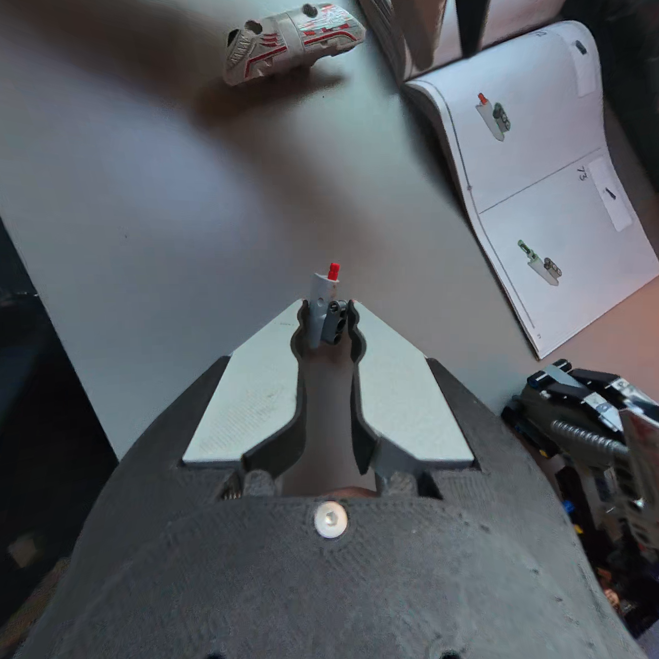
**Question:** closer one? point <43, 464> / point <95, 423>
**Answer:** point <43, 464>

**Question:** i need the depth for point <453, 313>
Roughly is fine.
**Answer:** 17 cm

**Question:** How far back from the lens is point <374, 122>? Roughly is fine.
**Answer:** 17 cm

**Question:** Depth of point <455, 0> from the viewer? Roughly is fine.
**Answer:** 10 cm

